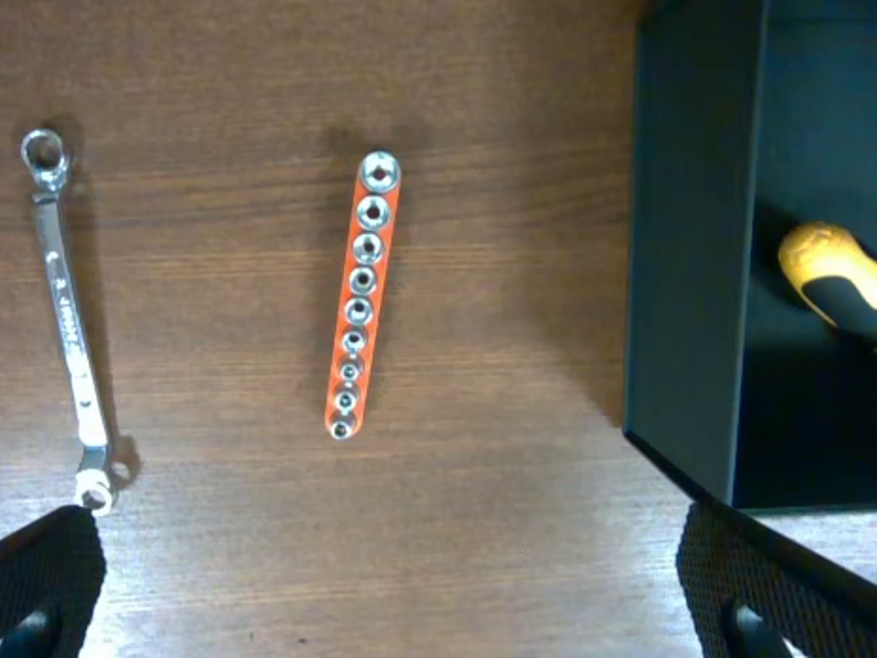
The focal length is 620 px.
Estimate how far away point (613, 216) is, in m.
0.265
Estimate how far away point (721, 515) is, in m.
0.086
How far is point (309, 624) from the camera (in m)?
0.293
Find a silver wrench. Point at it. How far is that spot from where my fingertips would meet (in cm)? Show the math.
Where the fingertips would meet: at (389, 536), depth ~ 9.5 cm
Silver wrench: at (42, 150), depth ~ 25.7 cm
Forward = object depth - fingertip depth = 25.7 - 9.5 = 16.2 cm
Right of the fingertips ~ -14.8 cm
Down from the fingertips ~ -10.5 cm
Distance = sqrt(forward**2 + right**2 + down**2) = sqrt(16.2**2 + (-14.8)**2 + (-10.5)**2) = 24.3 cm
